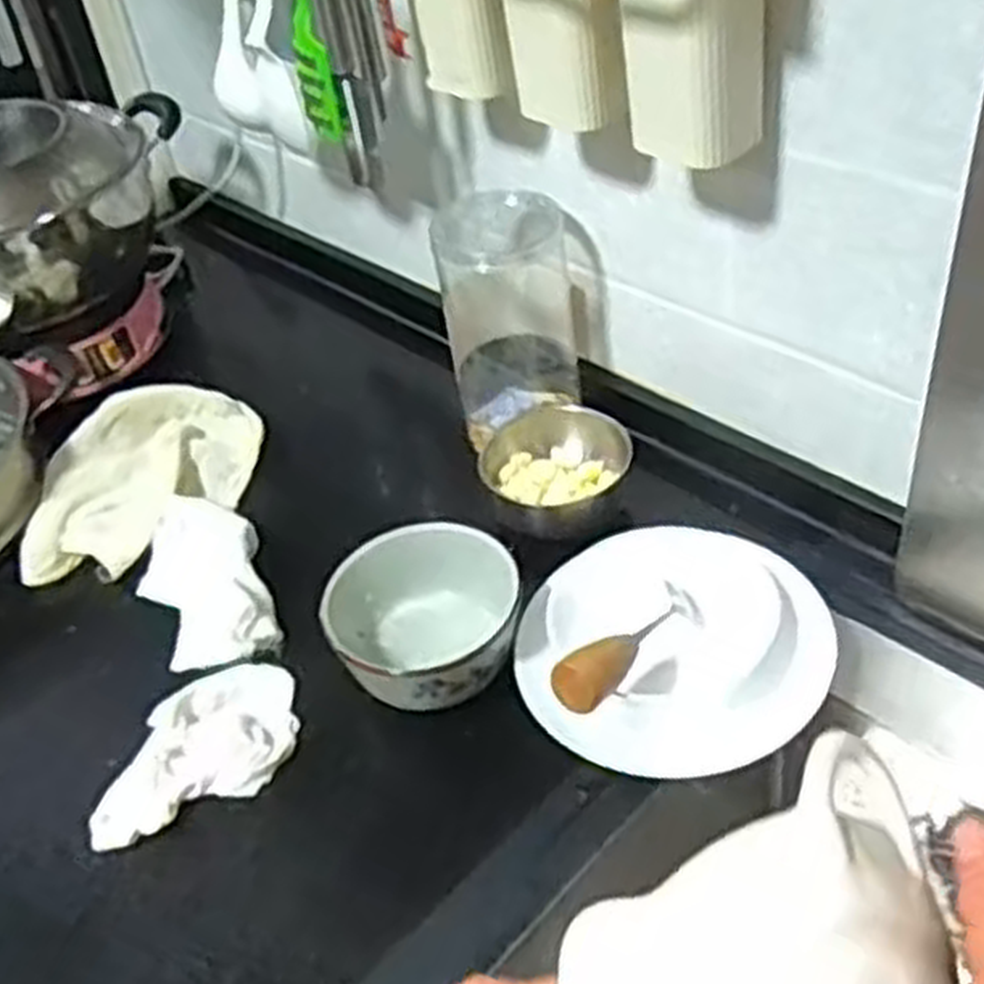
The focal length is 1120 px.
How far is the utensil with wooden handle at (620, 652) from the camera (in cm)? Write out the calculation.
Edges: (558, 702), (685, 591)
Actual size ≈ 10.2 cm
Size in the image = sqrt((685 - 558)^2 + (702 - 591)^2) = 169 px
Depth = focal length * actual size / size in the image = 1120 * 10.2 / 169 = 67.6 cm
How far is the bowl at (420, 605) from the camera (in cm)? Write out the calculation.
Edges: (318, 611), (520, 611)
Actual size ≈ 12.9 cm
Size in the image = 520 - 318 = 202 px
Depth = focal length * actual size / size in the image = 1120 * 12.9 / 202 = 71.5 cm
